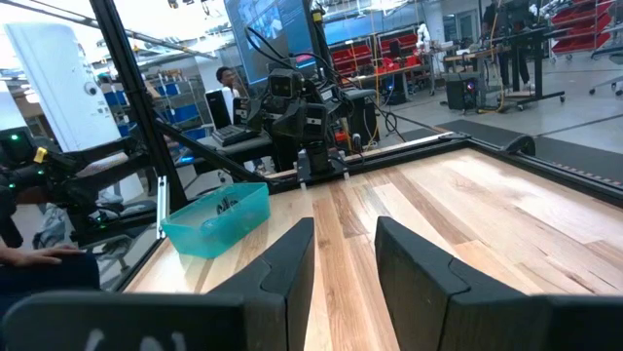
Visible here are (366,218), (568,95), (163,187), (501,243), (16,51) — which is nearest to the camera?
(501,243)

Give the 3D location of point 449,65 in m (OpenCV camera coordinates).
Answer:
(1.841, -1.517, 4.233)

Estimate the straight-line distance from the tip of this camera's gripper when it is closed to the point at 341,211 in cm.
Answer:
48.4

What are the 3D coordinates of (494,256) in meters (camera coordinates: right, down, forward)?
(0.218, 0.095, 0.373)

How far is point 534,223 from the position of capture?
1.370 ft

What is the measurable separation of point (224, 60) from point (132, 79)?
160.19 inches

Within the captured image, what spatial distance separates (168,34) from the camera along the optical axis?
4.05m

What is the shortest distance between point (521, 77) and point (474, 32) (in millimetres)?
825

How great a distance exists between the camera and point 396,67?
14.163 ft

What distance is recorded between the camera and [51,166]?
71.6 centimetres

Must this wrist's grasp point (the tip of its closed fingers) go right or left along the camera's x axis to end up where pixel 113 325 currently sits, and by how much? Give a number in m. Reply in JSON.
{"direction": "left", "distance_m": 0.032}

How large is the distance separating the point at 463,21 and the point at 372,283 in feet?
15.25

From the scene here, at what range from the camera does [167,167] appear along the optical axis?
73.5 centimetres

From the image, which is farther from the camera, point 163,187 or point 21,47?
point 21,47

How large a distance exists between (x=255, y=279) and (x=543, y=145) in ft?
10.74

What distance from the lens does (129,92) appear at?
0.68 meters

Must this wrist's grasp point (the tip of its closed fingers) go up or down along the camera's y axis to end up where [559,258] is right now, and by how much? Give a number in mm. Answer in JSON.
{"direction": "down", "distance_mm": 72}

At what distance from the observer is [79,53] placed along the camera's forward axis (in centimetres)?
316.2

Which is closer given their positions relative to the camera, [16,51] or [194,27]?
[16,51]

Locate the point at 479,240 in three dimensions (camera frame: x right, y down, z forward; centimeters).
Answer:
(21.9, 8.3, 41.1)

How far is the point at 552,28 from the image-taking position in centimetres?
356.0

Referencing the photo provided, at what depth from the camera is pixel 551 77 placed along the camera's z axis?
3.92 m

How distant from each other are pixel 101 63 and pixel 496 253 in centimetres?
429.6

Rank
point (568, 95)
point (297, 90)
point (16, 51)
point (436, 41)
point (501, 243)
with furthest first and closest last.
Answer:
1. point (436, 41)
2. point (568, 95)
3. point (16, 51)
4. point (297, 90)
5. point (501, 243)

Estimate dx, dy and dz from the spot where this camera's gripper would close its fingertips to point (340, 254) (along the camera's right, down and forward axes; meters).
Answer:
(0.027, 0.093, 0.343)

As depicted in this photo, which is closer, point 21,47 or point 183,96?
point 21,47

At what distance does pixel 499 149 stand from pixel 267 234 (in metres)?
0.52
